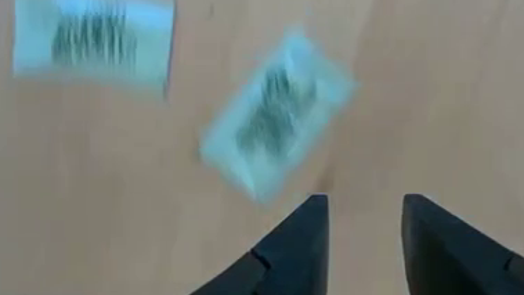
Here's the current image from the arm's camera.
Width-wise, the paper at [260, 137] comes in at 3.4 cm.
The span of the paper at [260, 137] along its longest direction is 6.0 cm.
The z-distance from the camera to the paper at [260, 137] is 17.6 cm.
